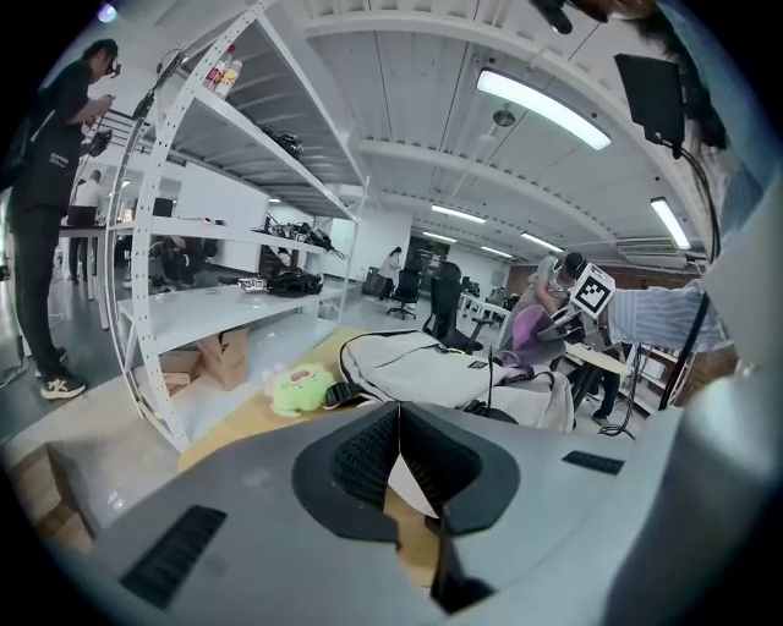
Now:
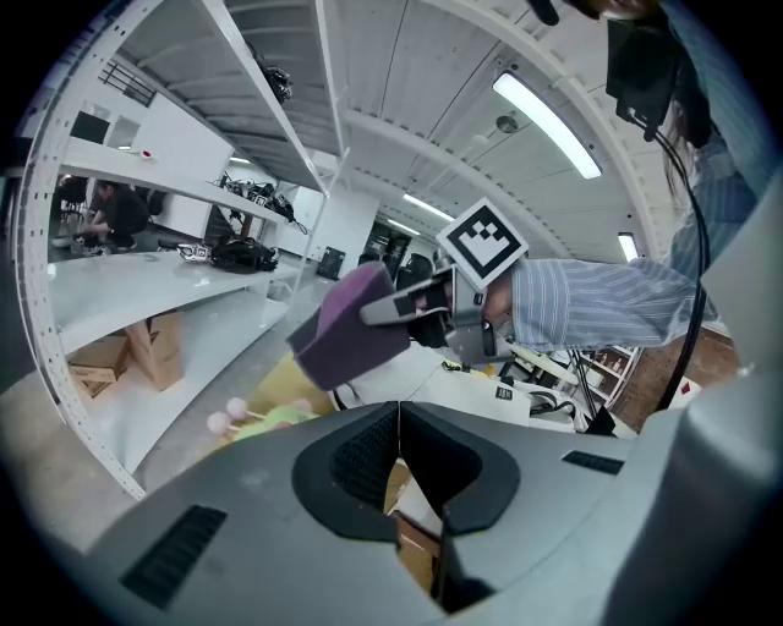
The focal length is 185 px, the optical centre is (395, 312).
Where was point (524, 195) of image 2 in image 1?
[547, 182]
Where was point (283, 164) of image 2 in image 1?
[314, 203]
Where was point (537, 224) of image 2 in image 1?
[570, 209]
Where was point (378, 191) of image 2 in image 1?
[408, 207]
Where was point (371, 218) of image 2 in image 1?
[407, 233]
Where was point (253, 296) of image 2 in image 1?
[306, 317]
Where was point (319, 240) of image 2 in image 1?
[360, 262]
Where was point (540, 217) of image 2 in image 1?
[570, 201]
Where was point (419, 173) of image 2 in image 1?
[441, 183]
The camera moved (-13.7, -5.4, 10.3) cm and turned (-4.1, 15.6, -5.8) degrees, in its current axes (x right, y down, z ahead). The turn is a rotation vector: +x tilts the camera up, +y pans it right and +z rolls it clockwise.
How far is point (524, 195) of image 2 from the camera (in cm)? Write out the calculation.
Match in image 1: (547, 182)
Lens distortion: too large to triangulate
Estimated depth ≈ 228.4 cm
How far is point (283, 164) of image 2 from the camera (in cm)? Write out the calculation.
Match in image 1: (314, 203)
Lens distortion: too large to triangulate
Estimated depth ≈ 103.7 cm
